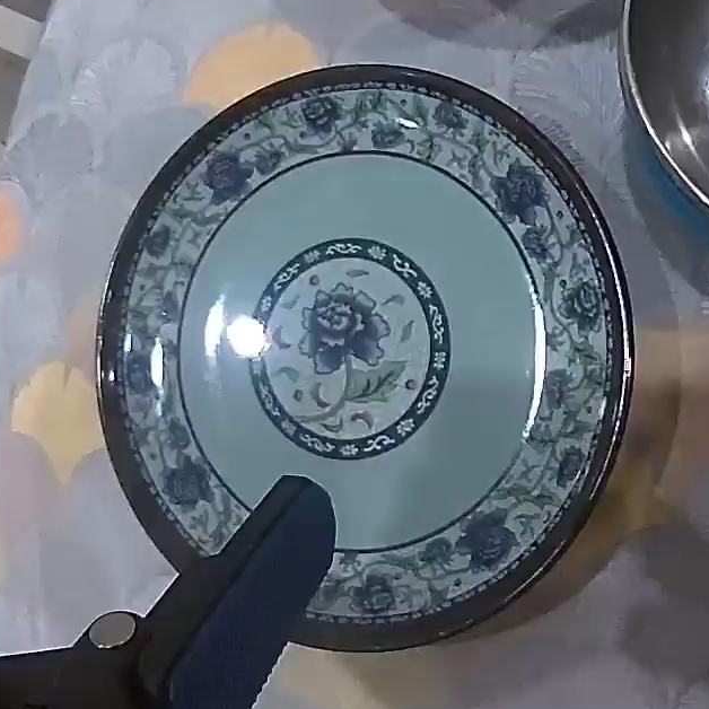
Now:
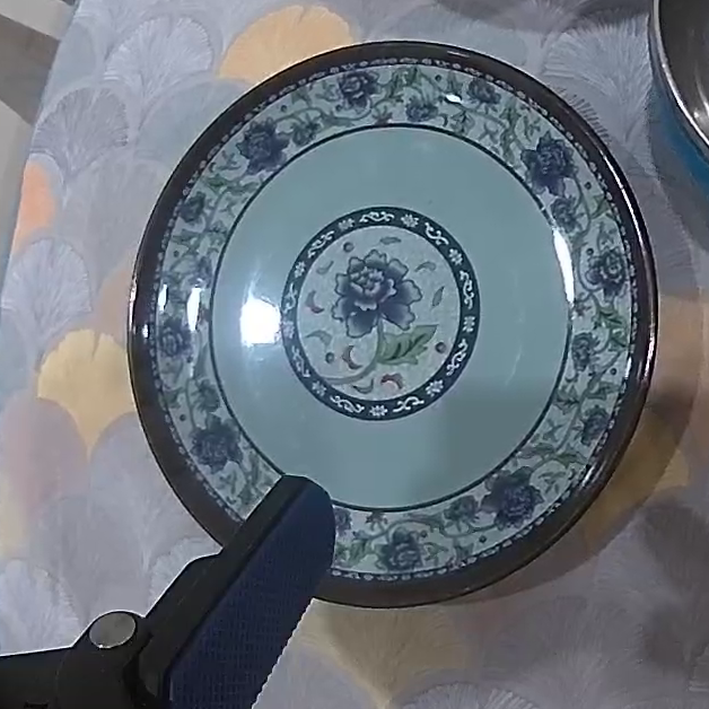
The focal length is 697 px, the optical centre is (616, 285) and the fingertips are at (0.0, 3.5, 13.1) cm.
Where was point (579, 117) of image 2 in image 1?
[550, 142]
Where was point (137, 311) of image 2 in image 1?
[105, 345]
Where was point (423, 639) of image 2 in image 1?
[401, 681]
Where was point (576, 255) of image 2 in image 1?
[548, 288]
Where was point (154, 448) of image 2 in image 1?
[125, 488]
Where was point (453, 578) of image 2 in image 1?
[428, 622]
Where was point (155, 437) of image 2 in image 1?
[126, 476]
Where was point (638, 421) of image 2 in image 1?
[615, 461]
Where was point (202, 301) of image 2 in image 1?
[169, 337]
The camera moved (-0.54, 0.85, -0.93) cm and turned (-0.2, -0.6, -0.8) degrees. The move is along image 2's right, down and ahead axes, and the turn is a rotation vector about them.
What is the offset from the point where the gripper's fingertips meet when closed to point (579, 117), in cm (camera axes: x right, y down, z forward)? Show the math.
Match in image 1: (550, 142)
Lens distortion: small
Corrected for the turn = (550, 142) rotated by (0.2, 0.6, 0.8) degrees = (559, 139)
Disparity in y = 139 - 117 = 22 px
Pixels from centre = 139 - 285 = -146 px
Depth = (focal length · move down - pixels from centre · move ahead) / disparity = (697 · 0.85 - (-146) · (-0.93)) / 22 = (592.45 - 135.78) / 22 = 456.67 / 22 = 20.8 cm
Right of the camera = (x - centre x) · depth / focal length = (579 - 616) · 20.8 / 697 = -1.1 cm
Down from the camera = (y - centre y) · depth / focal length = (117 - 285) · 20.8 / 697 = -5.0 cm
From the fingertips = (right, down, depth) - fingertips = (-1.1, -5.0, 20.8) - (0.0, 3.5, 13.1) = (-1.1, -8.5, 7.7) cm
If I closed now, would that point be between the fingertips? no
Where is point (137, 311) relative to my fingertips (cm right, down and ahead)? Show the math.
Match in image 1: (105, 345)
Lens distortion: too large to triangulate
Depth ≈ 19.4 cm
Right of the camera ≈ -16.1 cm
Down from the camera ≈ 0.9 cm
From the fingertips = (right, down, depth) - fingertips = (-16.1, 0.9, 19.4) - (0.0, 3.5, 13.1) = (-16.1, -2.6, 6.3) cm
If I closed now, would that point be between the fingertips? no
